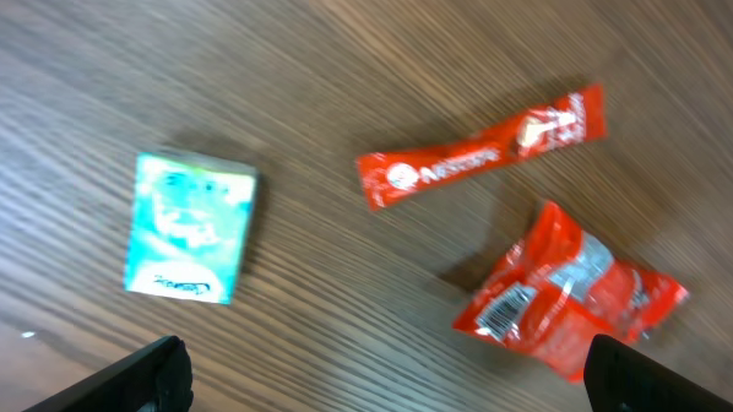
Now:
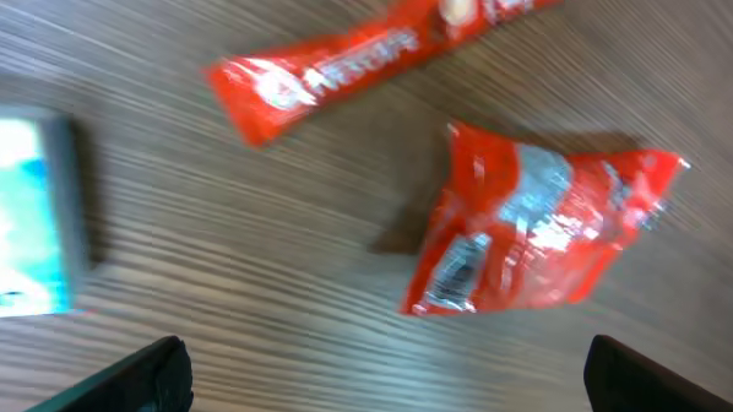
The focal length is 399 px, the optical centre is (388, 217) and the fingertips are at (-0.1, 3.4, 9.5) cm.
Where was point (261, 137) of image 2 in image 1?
[379, 205]
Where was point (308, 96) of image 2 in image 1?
[418, 182]
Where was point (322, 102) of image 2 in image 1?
[426, 187]
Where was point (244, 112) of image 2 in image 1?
[374, 187]
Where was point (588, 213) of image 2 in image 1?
[608, 300]
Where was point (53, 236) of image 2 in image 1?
[238, 251]
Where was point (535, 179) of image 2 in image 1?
[586, 259]
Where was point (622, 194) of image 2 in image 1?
[639, 300]
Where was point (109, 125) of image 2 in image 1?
[281, 181]
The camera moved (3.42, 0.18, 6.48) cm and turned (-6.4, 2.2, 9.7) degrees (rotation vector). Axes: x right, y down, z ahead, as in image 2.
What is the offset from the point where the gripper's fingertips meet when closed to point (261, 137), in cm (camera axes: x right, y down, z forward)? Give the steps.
In image 1: (379, 205)
Lens distortion: small
Without the rotation = (379, 205) rotated by (6.4, -2.2, -9.7) degrees = (358, 163)
Parallax in x = 358 − 261 = 97 px
Pixels from centre = 358 − 388 = -30 px
Depth = (focal length × move right − pixels from centre × move ahead) ÷ parallax = (399 × 3.42 − (-30) × 6.48) ÷ 97 = (1364.58 − (-194.4)) ÷ 97 = 1558.98 ÷ 97 = 16.1 cm
Right of the camera = (x − centre x) × depth ÷ focal length = (261 − 388) × 16.1 ÷ 399 = -5.1 cm
Down from the camera = (y − centre y) × depth ÷ focal length = (137 − 217) × 16.1 ÷ 399 = -3.2 cm
Offset = (right, down, depth) − fingertips = (-5.1, -3.2, 16.1) − (-0.1, 3.4, 9.5) = (-5.0, -6.6, 6.6) cm
If I closed now, would that point be between the fingertips? no
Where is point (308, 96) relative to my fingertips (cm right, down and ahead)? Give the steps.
In image 1: (418, 182)
Lens distortion: small
Without the rotation = (418, 182) rotated by (6.4, -2.2, -9.7) degrees = (393, 133)
Parallax in x = 393 − 308 = 85 px
Pixels from centre = 393 − 388 = 5 px
Depth = (focal length × move right − pixels from centre × move ahead) ÷ parallax = (399 × 3.42 − 5 × 6.48) ÷ 85 = (1364.58 − 32.4) ÷ 85 = 1332.18 ÷ 85 = 15.7 cm
Right of the camera = (x − centre x) × depth ÷ focal length = (308 − 388) × 15.7 ÷ 399 = -3.1 cm
Down from the camera = (y − centre y) × depth ÷ focal length = (96 − 217) × 15.7 ÷ 399 = -4.8 cm
Offset = (right, down, depth) − fingertips = (-3.1, -4.8, 15.7) − (-0.1, 3.4, 9.5) = (-3.0, -8.2, 6.2) cm
If I closed now, would that point be between the fingertips? no
